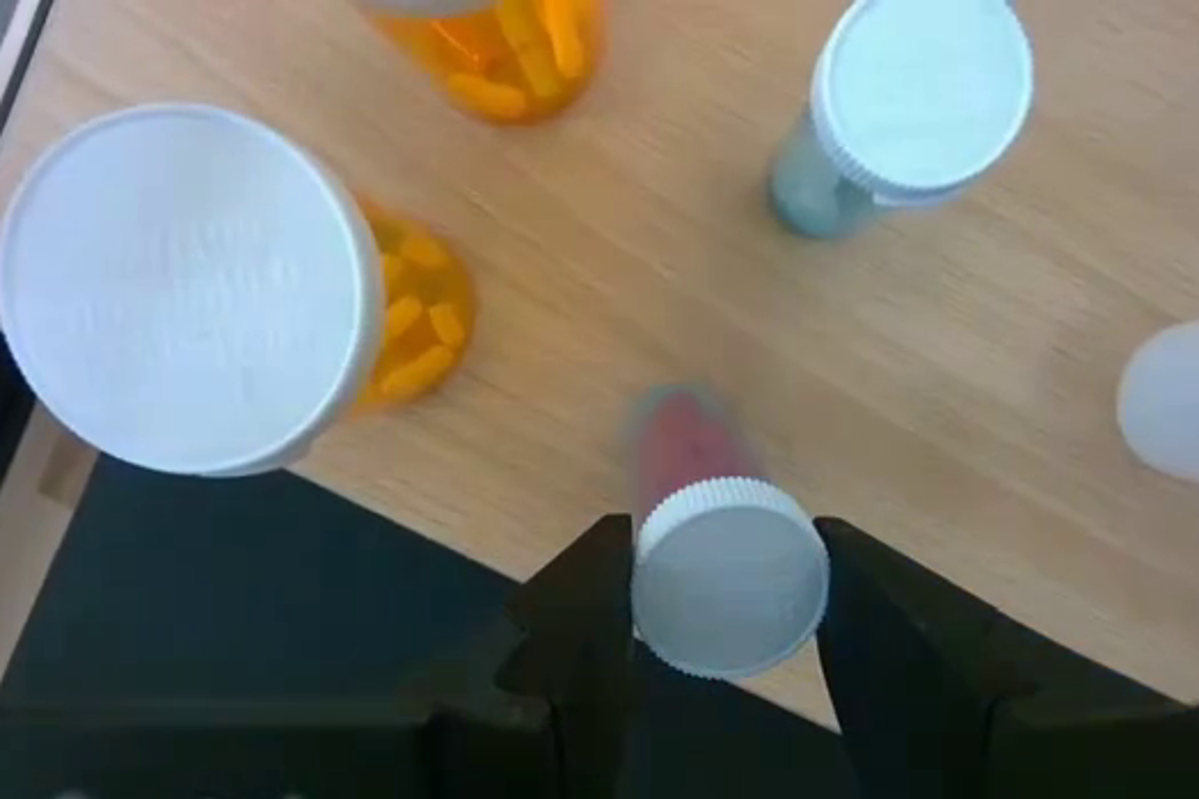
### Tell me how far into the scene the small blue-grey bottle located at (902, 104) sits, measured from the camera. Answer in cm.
The depth is 9 cm.

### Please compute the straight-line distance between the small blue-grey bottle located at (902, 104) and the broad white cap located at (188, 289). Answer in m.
I get 0.09 m.

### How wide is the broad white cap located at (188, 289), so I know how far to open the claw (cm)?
Roughly 4 cm.

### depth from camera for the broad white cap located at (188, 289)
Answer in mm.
About 87 mm.

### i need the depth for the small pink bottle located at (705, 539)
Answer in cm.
Looks like 9 cm.

